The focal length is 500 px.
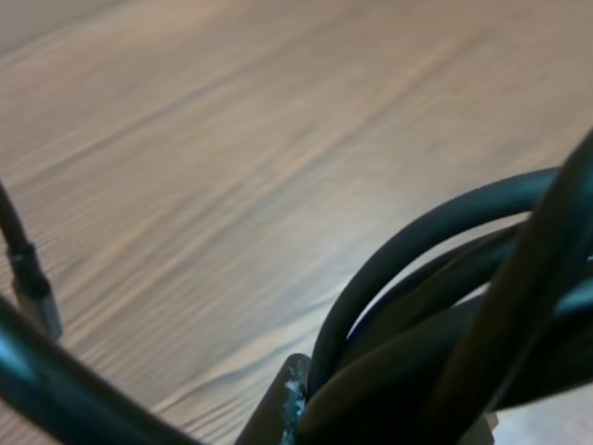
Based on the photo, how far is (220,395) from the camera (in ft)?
0.943

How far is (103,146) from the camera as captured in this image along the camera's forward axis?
40.3cm

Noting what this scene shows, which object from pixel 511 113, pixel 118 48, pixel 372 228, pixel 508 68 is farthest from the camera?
pixel 118 48

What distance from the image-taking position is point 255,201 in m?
0.350

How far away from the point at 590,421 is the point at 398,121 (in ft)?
0.751

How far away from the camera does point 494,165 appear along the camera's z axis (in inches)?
12.98

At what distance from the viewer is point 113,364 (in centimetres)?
30.9

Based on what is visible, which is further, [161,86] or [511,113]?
[161,86]

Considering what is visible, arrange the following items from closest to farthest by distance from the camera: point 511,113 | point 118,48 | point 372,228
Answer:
point 372,228 < point 511,113 < point 118,48

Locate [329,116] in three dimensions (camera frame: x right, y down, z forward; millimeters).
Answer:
(26, -80, 377)

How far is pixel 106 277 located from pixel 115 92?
0.174 m

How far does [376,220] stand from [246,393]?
5.17 inches

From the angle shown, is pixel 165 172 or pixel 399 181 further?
pixel 165 172

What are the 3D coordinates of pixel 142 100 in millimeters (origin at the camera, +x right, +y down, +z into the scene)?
(-124, -101, 422)

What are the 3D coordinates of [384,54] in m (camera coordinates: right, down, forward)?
(0.073, -0.139, 0.402)

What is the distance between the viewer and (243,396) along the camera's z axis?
11.19 inches

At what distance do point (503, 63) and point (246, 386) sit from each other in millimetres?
303

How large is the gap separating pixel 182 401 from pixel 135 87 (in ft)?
0.870

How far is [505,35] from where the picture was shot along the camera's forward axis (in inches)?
15.29

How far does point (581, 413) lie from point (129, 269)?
0.282 metres

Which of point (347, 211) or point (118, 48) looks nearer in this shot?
point (347, 211)

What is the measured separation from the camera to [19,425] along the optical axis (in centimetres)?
30.2

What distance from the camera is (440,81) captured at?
0.375 m
